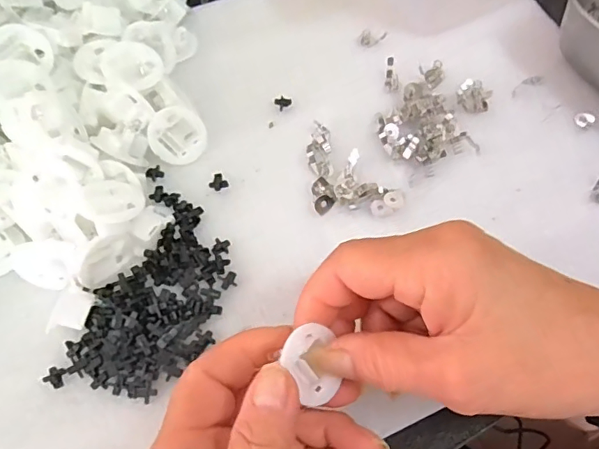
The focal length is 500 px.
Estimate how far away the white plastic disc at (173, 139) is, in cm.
30.0
